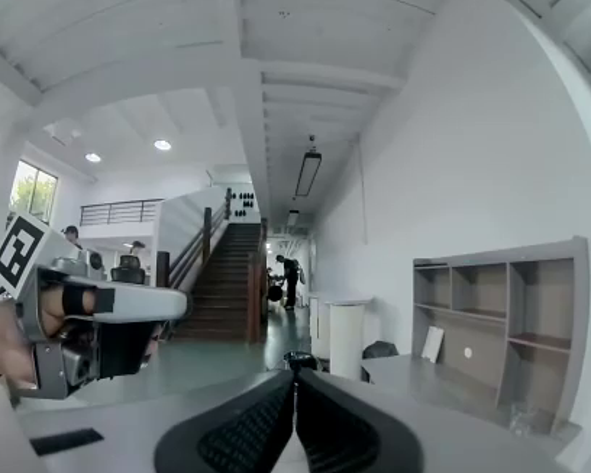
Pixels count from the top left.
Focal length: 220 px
- The surface at [467, 182] is how far from the camera?
- roughly 0.95 m
- The surface at [255, 344] further away than the surface at [319, 184]?
- no
- Give the 3D distance separating the surface at [194, 377] and the surface at [194, 229].
- roughly 3.41 m
- What's the range from the camera to the surface at [148, 209]?
- roughly 6.20 m
- Compared with the surface at [375, 359], is the surface at [194, 229] closer to the camera?
- no
- distance camera the surface at [194, 377]
- roughly 1.73 m
- Measure the straight-line distance from the surface at [375, 359] to the surface at [467, 182].
- roughly 1.14 m
- Kindly provide the distance between the surface at [148, 209] and the surface at [319, 184].
- roughly 5.54 m
